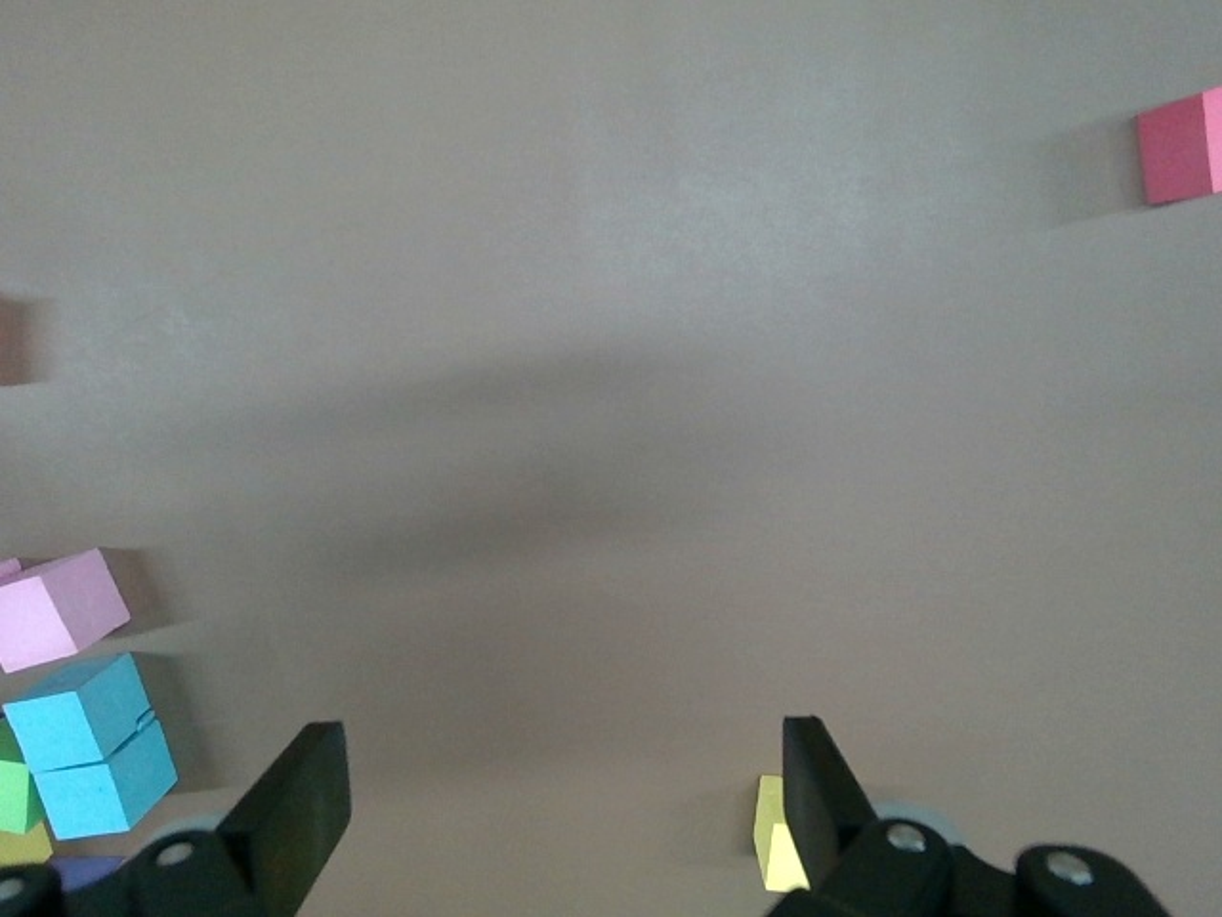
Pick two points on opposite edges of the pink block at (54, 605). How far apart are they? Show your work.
Actual size ≈ 6.9 cm
Opposite edges: (42, 564), (69, 656)
Size in the image = √((69 − 42)² + (656 − 564)²) = 96 px
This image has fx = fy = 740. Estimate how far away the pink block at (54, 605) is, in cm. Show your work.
Depth = focal length × actual size ÷ size in the image = 740 × 6.9 ÷ 96 = 53.2 cm
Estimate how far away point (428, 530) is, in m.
0.563
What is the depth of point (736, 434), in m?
0.538
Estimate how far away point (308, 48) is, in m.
0.491
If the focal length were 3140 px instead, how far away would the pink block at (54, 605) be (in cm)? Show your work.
Depth = focal length × actual size ÷ size in the image = 3140 × 6.9 ÷ 96 = 225.7 cm
